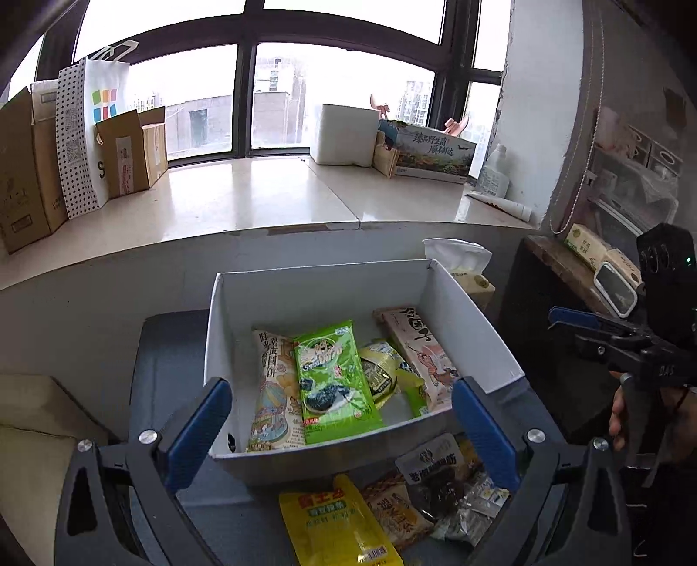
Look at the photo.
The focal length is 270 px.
Operator: Looking from the camera, how much further away is the white box @ (x=475, y=314) than point (x=408, y=490)?
Robot: 6.8 cm
Operator: When you look at this picture and think about how far things are from the camera, which would you say is nearer, point (x=364, y=242) or the green seaweed pack @ (x=333, y=381)?
Robot: the green seaweed pack @ (x=333, y=381)
Operator: please estimate depth for point (x=190, y=300)
Robot: 38.2 cm
Operator: Could you estimate how far point (x=484, y=321) is from the camera?
Robot: 27.5 cm
Operator: please estimate depth for point (x=453, y=428)
Robot: 25.0 cm
